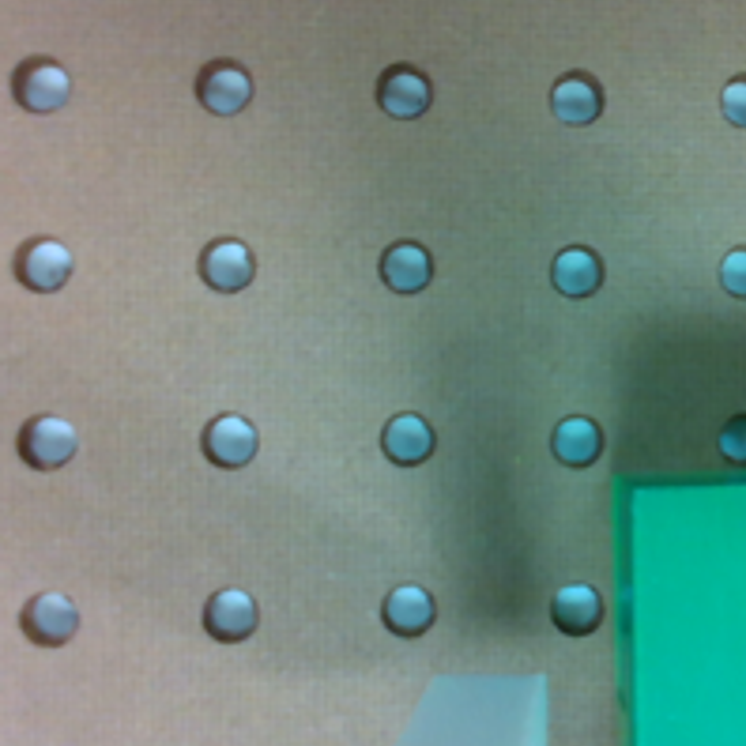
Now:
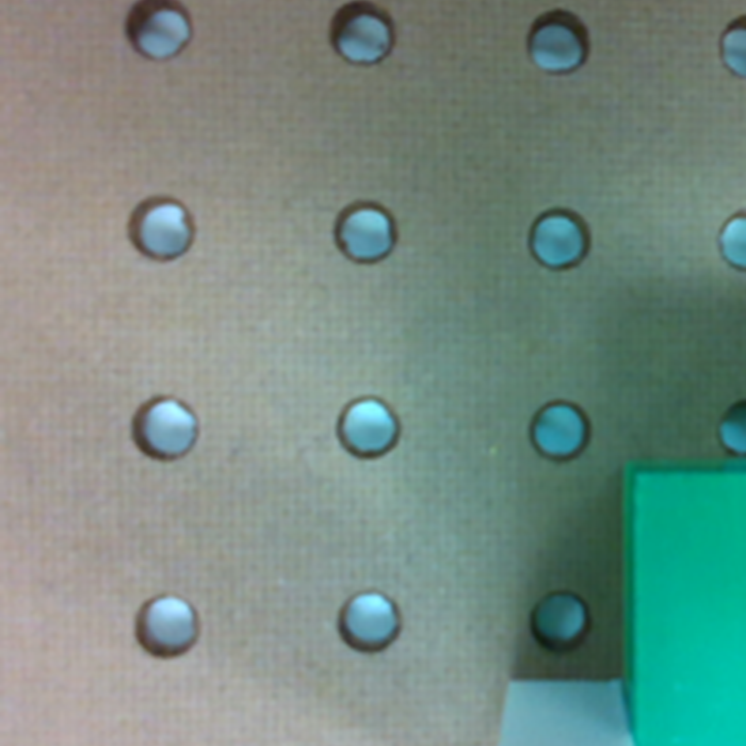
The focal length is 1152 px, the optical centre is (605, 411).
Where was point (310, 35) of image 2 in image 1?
[358, 94]
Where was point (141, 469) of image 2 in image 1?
[208, 476]
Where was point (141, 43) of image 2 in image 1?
[208, 100]
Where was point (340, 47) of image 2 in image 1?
[385, 103]
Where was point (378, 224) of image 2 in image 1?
[417, 259]
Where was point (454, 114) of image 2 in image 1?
[483, 162]
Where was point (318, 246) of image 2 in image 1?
[364, 280]
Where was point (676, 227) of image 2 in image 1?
[680, 261]
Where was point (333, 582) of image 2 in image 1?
[376, 575]
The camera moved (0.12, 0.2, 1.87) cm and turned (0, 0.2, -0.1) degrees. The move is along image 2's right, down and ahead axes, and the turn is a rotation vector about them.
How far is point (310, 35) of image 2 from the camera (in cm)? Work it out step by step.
Match in image 1: (358, 94)
Lens distortion: small
Without the rotation = (358, 94) rotated by (0, -0.2, 0.1) degrees = (354, 93)
Disparity in y = 93 - 35 = 58 px
Pixels from centre = 93 - 411 = -318 px
Depth = (focal length * move down - pixels from centre * move ahead) / disparity = (1152 * 0.2 - (-318) * 1.87) / 58 = (230.4 - (-594.66)) / 58 = 825.06 / 58 = 14.2 cm
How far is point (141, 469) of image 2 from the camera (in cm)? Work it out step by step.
Match in image 1: (208, 476)
Lens distortion: small
Without the rotation = (208, 476) rotated by (0, -0.2, 0.1) degrees = (203, 475)
Disparity in x = 203 - 141 = 62 px
Pixels from centre = 203 - 605 = -402 px
Depth = (focal length * move right - pixels from centre * move ahead) / disparity = (1152 * 0.12 - (-402) * 1.87) / 62 = (138.24 - (-751.74)) / 62 = 889.98 / 62 = 14.4 cm
